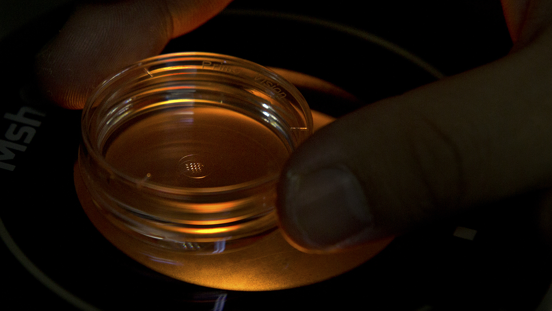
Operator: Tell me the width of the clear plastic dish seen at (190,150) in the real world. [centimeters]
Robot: 3.7 centimetres
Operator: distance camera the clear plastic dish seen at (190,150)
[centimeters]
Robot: 14.4 centimetres
